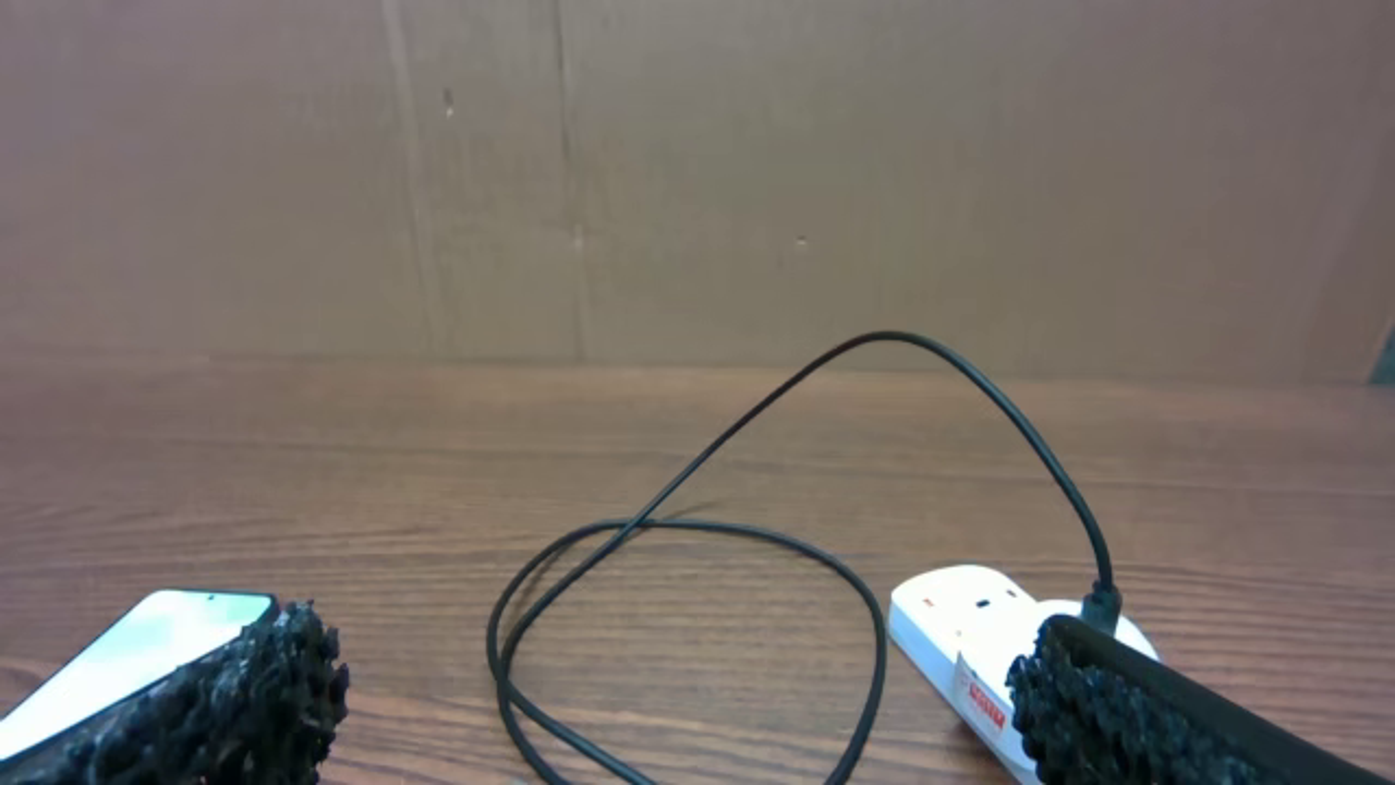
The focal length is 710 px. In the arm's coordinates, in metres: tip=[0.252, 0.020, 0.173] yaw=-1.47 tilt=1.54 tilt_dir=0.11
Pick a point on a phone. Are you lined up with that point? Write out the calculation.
Phone: pixel (182, 622)
Going straight down, the gripper lands: below the image
Gap right in the image ≈ -0.259 m
Gap up in the image ≈ 0.190 m
Image right, in the arm's axes = (cos(yaw), sin(yaw)) = (cos(-1.47), sin(-1.47)) = (0.101, -0.995)
Image up, in the arm's axes = (-sin(yaw), cos(yaw)) = (0.995, 0.101)
Move = gap right × image right + gap up × image up = -0.259 × (0.101, -0.995) + 0.190 × (0.995, 0.101) = (0.163, 0.277) m
Goal = tip + move = (0.252, 0.020) + (0.163, 0.277) = (0.415, 0.297) m
Length of the move = √(0.163² + 0.277²) = 0.321 m
Lined up (within 0.02 m)? 0.321 ≥ 0.02, so no
